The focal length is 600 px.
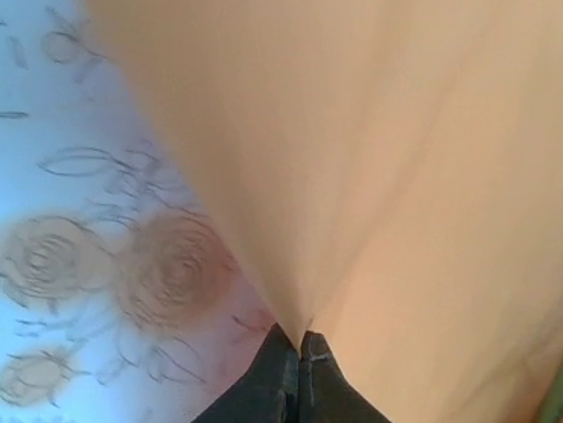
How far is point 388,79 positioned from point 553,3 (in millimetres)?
92

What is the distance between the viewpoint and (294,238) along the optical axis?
0.225 m

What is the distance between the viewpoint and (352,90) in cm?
22.3

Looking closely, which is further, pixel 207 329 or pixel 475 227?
pixel 475 227

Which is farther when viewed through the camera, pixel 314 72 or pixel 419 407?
pixel 419 407

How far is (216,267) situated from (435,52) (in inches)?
4.72

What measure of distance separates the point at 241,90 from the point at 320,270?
0.076 m

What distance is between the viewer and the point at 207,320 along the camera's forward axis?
0.699 ft

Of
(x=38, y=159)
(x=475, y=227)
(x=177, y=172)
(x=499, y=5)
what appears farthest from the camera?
(x=475, y=227)

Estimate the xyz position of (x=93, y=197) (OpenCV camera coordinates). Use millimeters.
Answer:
(-57, -4, 184)

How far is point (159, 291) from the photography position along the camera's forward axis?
0.661 feet

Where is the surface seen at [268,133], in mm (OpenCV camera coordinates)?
(-4, -27, 211)

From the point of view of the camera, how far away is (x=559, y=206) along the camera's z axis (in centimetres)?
29.7

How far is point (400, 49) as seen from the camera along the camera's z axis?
0.230m

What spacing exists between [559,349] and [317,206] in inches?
7.79

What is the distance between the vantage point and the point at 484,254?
0.280 metres

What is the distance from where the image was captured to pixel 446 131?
0.251 m

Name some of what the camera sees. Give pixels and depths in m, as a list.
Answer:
- paper [422, 127]: 0.243 m
